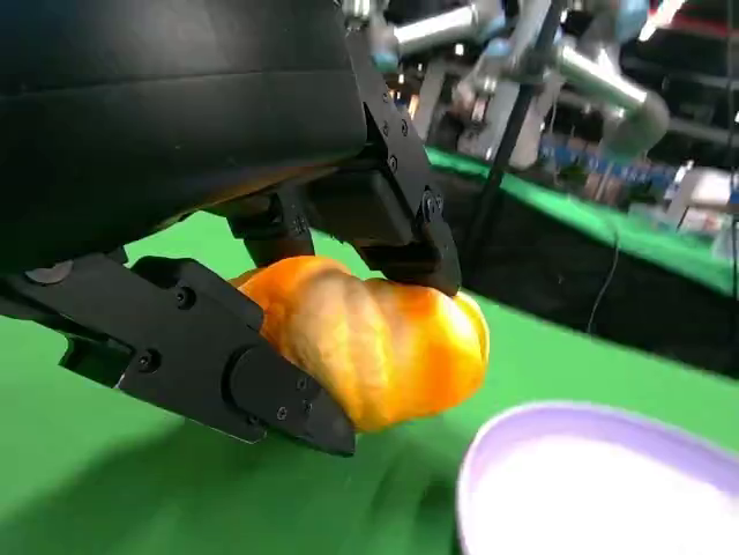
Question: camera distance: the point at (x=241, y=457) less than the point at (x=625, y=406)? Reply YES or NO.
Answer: YES

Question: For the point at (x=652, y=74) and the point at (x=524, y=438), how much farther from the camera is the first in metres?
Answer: Depth difference is 4.849 m.

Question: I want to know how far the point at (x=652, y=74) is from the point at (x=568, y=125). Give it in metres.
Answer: I'd say 1.294 m.

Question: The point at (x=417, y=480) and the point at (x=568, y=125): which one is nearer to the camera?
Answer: The point at (x=417, y=480), I think.

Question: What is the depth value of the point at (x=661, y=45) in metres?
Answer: Its depth is about 4.976 m.

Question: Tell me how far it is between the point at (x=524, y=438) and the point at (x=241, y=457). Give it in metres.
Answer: It's about 0.123 m.

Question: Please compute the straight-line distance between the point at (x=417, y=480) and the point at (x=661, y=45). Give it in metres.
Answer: ~6.327 m

